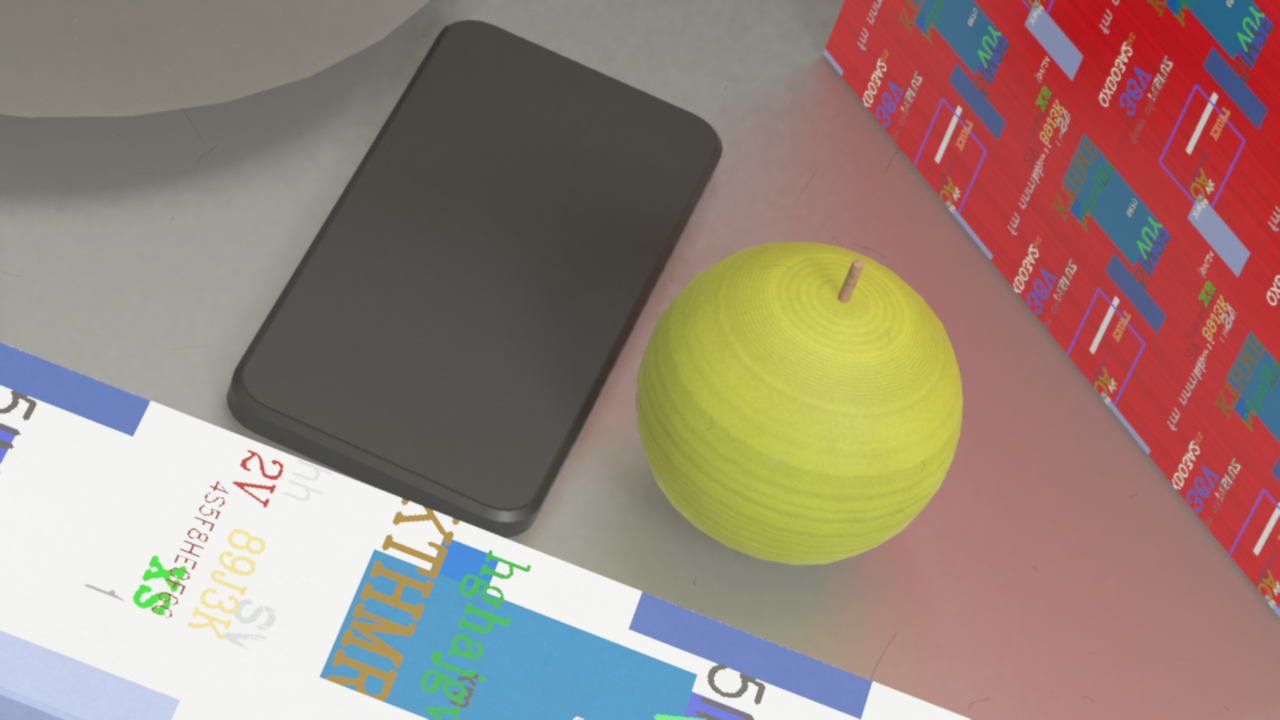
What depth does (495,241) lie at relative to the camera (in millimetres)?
1047

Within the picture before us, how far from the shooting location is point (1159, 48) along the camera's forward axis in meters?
1.033

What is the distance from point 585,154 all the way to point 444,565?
1.031 ft

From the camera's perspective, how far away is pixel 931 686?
1002mm

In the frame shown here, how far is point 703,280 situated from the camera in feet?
3.260

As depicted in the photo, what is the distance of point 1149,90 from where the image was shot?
1.039m

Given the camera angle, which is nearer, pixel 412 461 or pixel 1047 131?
pixel 412 461

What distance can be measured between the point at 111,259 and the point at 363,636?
284mm

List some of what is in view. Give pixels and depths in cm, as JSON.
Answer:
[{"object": "phone", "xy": [477, 278], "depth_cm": 103.7}]

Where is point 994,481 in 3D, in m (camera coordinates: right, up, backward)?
(0.076, -0.026, -1.049)

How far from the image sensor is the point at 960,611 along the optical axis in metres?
1.019

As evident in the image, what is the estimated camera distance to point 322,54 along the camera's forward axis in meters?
1.061

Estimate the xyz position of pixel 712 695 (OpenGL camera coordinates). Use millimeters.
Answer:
(11, -52, -766)

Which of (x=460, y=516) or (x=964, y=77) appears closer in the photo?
(x=460, y=516)

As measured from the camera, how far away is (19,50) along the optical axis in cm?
104.2

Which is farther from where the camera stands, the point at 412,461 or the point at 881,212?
the point at 881,212

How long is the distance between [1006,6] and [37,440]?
36.4cm

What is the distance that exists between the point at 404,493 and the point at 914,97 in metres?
0.179
